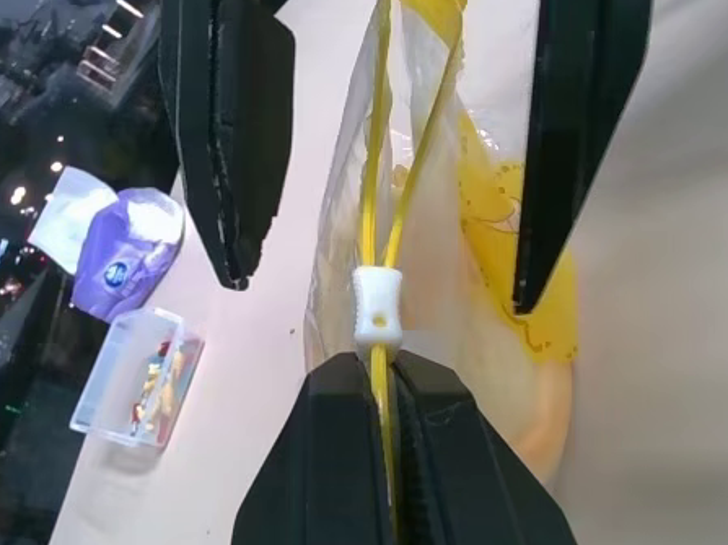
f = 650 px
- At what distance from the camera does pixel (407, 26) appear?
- 0.126m
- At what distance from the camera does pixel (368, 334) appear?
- 0.090m
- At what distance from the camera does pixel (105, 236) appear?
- 0.604m
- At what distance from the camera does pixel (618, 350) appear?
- 0.200m
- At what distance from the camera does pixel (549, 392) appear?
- 0.196m
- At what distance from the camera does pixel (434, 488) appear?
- 0.066m
